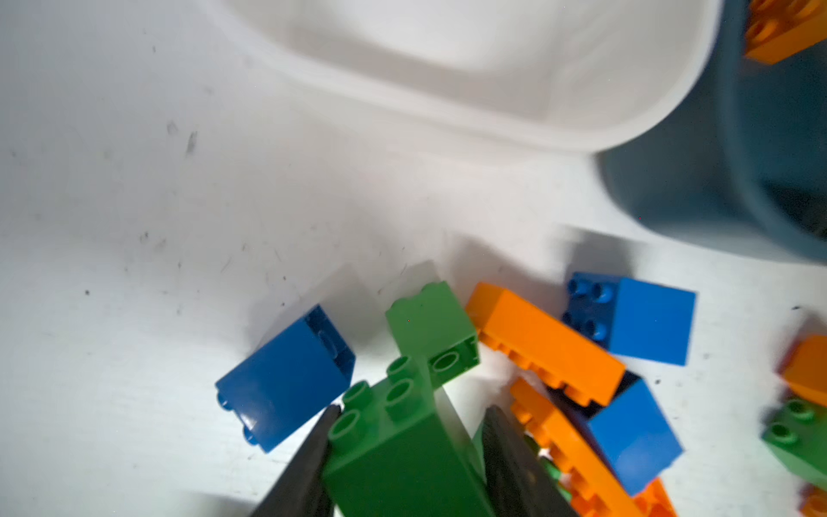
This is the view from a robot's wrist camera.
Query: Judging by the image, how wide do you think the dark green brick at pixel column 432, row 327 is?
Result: 3.1 cm
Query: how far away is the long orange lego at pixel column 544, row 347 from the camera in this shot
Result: 12.0 cm
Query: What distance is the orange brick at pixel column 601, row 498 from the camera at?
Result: 12.3 cm
